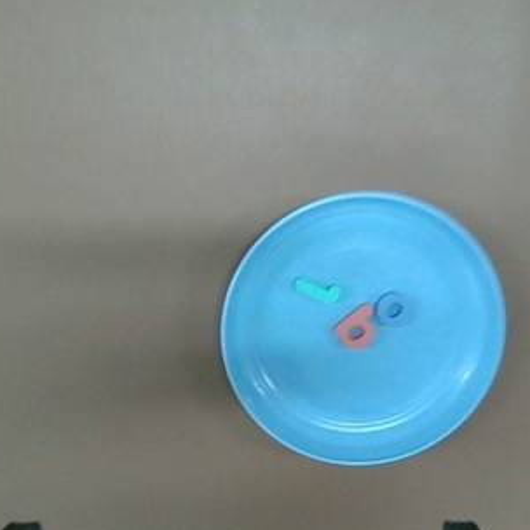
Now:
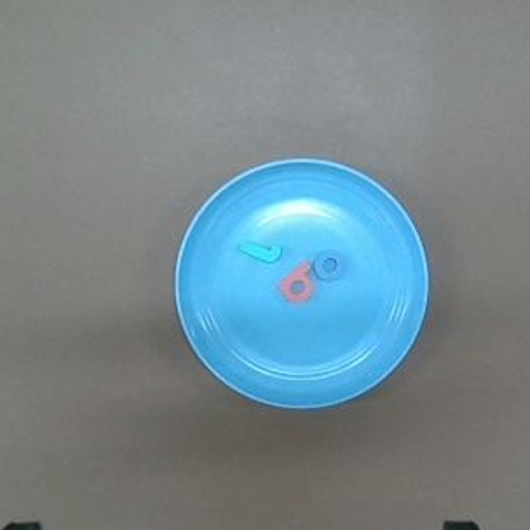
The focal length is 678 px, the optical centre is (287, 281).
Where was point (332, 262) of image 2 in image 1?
[396, 306]
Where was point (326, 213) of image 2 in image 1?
[394, 250]
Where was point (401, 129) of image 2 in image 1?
[484, 161]
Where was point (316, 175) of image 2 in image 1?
[387, 209]
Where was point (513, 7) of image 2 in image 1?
out of view
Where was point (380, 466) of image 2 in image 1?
[431, 523]
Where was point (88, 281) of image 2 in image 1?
[120, 314]
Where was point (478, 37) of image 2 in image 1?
out of view
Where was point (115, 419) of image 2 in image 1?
[144, 465]
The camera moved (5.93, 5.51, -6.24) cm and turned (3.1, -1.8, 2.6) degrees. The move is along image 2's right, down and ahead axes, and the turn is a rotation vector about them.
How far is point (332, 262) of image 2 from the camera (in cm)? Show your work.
In image 1: (396, 306)
Lens distortion: small
Without the rotation = (396, 306) rotated by (-3.1, 1.8, -2.6) degrees = (420, 338)
Disparity in x = 420 - 332 = 88 px
Pixels from centre = 420 - 287 = 133 px
Depth = (focal length * move right - pixels from centre * move ahead) / disparity = (678 * 5.93 - 133 * (-6.24)) / 88 = (4020.54 - (-829.92)) / 88 = 4850.46 / 88 = 55.1 cm
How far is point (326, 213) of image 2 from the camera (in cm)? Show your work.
In image 1: (394, 250)
Lens distortion: small
Without the rotation = (394, 250) rotated by (-3.1, 1.8, -2.6) degrees = (415, 281)
Disparity in x = 415 - 326 = 89 px
Pixels from centre = 415 - 287 = 128 px
Depth = (focal length * move right - pixels from centre * move ahead) / disparity = (678 * 5.93 - 128 * (-6.24)) / 89 = (4020.54 - (-798.72)) / 89 = 4819.26 / 89 = 54.1 cm
